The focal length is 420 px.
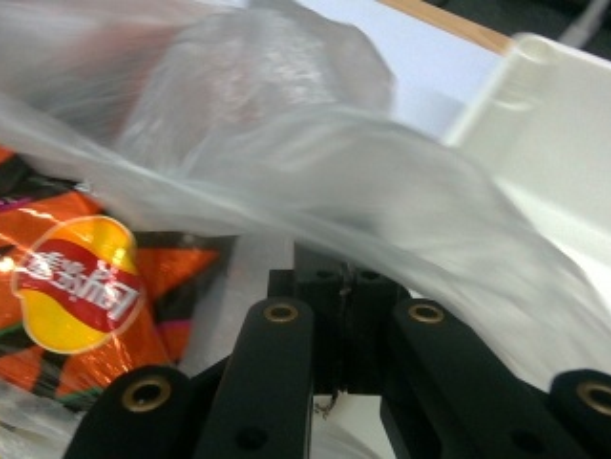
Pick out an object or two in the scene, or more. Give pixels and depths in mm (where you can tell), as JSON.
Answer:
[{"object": "orange packet", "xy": [25, 259], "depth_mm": 139}, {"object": "film", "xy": [340, 180]}]

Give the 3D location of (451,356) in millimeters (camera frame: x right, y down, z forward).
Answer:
(22, 19, 62)

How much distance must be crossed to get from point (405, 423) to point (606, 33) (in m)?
1.793

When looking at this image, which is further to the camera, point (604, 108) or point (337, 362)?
point (604, 108)

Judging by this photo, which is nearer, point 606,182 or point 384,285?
point 384,285

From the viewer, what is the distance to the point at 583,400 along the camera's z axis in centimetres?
5.5

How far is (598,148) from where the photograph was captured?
0.678 feet

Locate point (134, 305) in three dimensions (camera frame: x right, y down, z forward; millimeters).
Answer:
(-59, 26, 140)

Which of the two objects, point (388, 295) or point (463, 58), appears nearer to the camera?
point (388, 295)

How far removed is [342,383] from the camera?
0.082 meters

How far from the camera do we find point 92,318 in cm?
13.5

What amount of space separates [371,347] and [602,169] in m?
0.196

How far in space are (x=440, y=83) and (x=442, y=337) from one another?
26.4 centimetres

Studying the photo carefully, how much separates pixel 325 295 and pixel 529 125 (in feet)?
0.611

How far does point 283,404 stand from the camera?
5.2 centimetres

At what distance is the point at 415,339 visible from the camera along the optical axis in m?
0.066

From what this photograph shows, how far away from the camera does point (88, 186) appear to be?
15.3cm

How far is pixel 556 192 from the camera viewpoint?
0.231 metres
